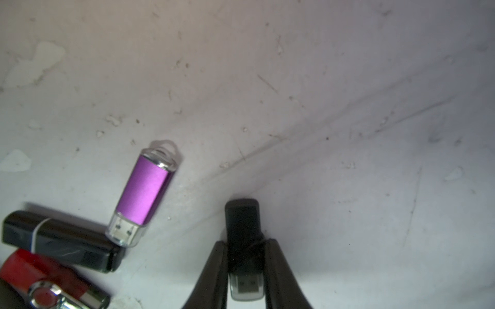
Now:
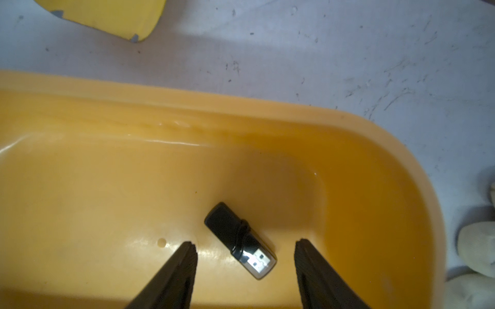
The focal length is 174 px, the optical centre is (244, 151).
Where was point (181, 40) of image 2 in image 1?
out of view
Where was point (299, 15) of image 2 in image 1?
out of view
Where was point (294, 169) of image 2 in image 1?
out of view
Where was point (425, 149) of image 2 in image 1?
out of view
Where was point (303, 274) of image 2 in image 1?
on the gripper
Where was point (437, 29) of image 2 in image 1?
out of view
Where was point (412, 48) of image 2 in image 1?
out of view
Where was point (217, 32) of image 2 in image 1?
out of view
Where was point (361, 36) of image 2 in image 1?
out of view
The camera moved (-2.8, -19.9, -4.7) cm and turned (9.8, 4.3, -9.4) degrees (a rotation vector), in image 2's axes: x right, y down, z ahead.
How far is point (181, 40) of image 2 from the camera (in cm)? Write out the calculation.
Match in image 1: out of view, so can't triangulate
Estimated depth ≈ 11.6 cm
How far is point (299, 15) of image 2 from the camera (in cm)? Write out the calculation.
Match in image 1: out of view, so can't triangulate
Estimated depth ≈ 11.9 cm
